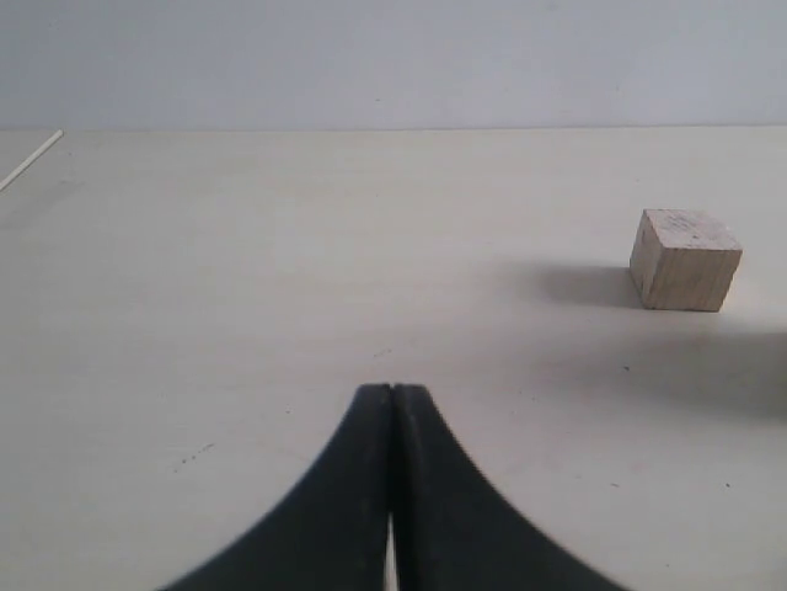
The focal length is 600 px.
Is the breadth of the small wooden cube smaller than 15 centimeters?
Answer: yes
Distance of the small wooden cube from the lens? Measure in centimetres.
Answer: 38.3
